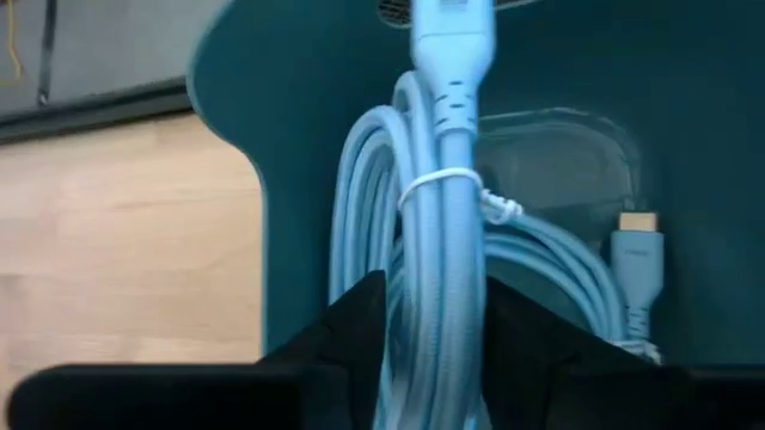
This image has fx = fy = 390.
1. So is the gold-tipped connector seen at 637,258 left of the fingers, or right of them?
Measured against the claw, the gold-tipped connector seen at 637,258 lies right.
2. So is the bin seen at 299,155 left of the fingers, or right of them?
Measured against the claw, the bin seen at 299,155 lies left.
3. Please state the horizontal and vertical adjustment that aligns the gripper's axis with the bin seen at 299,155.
The in-plane displacement from the gripper axis to the bin seen at 299,155 amounts to 4.8 centimetres left and 2.1 centimetres up.
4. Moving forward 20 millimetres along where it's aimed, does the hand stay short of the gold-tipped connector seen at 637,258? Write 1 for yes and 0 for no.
1
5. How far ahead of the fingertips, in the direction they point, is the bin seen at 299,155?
The forward distance from the fingertips along the gripper's pointing direction to the bin seen at 299,155 is 7.3 centimetres.
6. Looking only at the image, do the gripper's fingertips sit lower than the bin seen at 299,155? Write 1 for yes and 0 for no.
1.
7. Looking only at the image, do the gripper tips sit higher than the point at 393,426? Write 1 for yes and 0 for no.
1.
